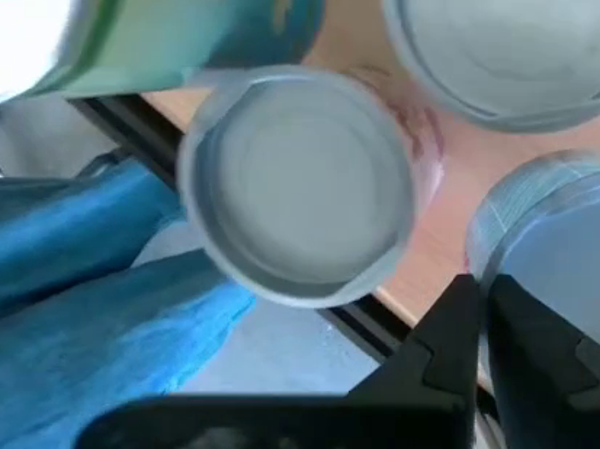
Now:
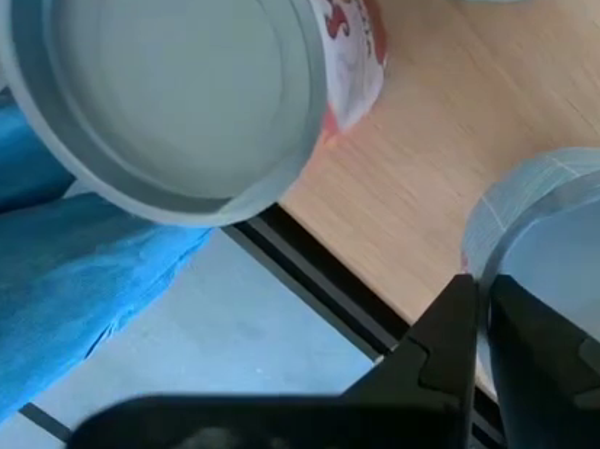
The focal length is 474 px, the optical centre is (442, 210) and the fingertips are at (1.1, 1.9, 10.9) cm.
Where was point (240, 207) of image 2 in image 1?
[353, 289]
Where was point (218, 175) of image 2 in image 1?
[334, 265]
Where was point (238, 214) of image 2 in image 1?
[351, 295]
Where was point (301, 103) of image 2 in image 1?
[394, 209]
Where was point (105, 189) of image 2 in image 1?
[249, 284]
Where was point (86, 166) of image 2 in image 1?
[238, 269]
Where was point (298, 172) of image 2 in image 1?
[397, 261]
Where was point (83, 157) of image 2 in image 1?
[235, 263]
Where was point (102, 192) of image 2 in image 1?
[247, 286]
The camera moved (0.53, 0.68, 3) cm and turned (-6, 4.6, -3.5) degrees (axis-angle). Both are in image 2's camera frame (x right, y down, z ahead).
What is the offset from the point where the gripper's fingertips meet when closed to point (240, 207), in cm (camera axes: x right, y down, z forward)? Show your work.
In image 1: (353, 289)
Lens distortion: small
Without the rotation = (353, 289) rotated by (6, -4.6, 3.5) degrees = (311, 233)
Shift in x = 311 - 240 = 71 px
Pixels from centre = 311 - 442 = -131 px
Depth = (focal length · move right - pixels from centre · move ahead) / shift = (474 · 0.53 - (-131) · 3) / 71 = (251.22 - (-393)) / 71 = 644.22 / 71 = 9.1 cm
Right of the camera = (x - centre x) · depth / focal length = (240 - 442) · 9.1 / 474 = -3.9 cm
Down from the camera = (y - centre y) · depth / focal length = (207 - 210) · 9.1 / 474 = -0.1 cm
Offset = (right, down, depth) - fingertips = (-3.9, -0.1, 9.1) - (1.1, 1.9, 10.9) = (-5.0, -2.0, -1.8) cm
Would closing now pinch that exact spot? no
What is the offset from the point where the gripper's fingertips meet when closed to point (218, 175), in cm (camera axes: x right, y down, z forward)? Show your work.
In image 1: (334, 265)
Lens distortion: small
Without the rotation = (334, 265) rotated by (6, -4.6, 3.5) degrees = (292, 208)
Shift in x = 292 - 218 = 74 px
Pixels from centre = 292 - 442 = -150 px
Depth = (focal length · move right - pixels from centre · move ahead) / shift = (474 · 0.53 - (-150) · 3) / 74 = (251.22 - (-450)) / 74 = 701.22 / 74 = 9.5 cm
Right of the camera = (x - centre x) · depth / focal length = (218 - 442) · 9.5 / 474 = -4.5 cm
Down from the camera = (y - centre y) · depth / focal length = (175 - 210) · 9.5 / 474 = -0.7 cm
Offset = (right, down, depth) - fingertips = (-4.5, -0.7, 9.5) - (1.1, 1.9, 10.9) = (-5.6, -2.6, -1.4) cm
Would closing now pinch that exact spot? no
